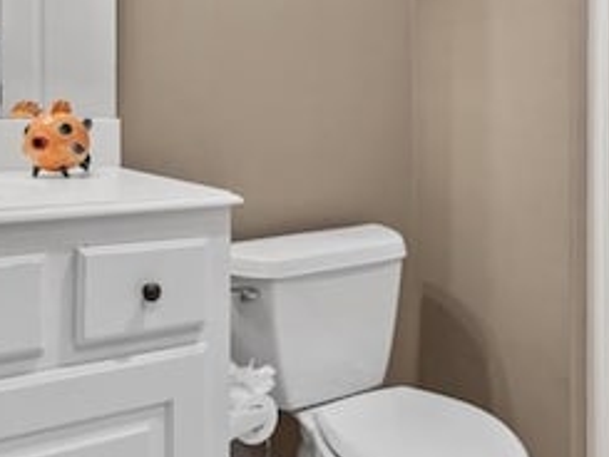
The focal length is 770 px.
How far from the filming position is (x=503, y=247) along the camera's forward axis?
6.12 feet

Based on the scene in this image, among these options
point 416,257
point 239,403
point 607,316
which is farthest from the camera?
point 416,257

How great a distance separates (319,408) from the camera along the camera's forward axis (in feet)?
5.41

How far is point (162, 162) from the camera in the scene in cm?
170

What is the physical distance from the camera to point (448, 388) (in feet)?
6.79

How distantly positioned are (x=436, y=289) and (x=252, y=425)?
2.46 ft

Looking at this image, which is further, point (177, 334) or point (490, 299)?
point (490, 299)

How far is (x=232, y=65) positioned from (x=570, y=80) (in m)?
0.75

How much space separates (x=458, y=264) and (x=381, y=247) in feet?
1.11

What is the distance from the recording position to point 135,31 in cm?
162

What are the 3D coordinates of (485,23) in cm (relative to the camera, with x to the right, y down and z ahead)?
(44, -50, 184)

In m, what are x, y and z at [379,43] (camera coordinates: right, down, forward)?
(0.20, -0.49, 1.99)

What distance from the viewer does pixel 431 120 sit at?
2023mm

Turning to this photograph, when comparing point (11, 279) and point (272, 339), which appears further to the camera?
point (272, 339)

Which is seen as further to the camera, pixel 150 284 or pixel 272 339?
pixel 272 339

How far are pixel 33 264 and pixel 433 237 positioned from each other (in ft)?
4.13

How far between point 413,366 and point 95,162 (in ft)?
3.43

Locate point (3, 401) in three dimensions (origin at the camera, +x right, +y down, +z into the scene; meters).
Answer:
(-0.38, 0.21, 1.01)

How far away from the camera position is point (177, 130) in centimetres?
170

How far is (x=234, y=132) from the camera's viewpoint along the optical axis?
1782mm

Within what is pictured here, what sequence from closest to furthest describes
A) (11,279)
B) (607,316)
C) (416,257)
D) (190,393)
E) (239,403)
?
(11,279) < (190,393) < (239,403) < (607,316) < (416,257)

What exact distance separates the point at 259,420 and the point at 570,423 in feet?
2.34

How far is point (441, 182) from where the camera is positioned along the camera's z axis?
6.62ft
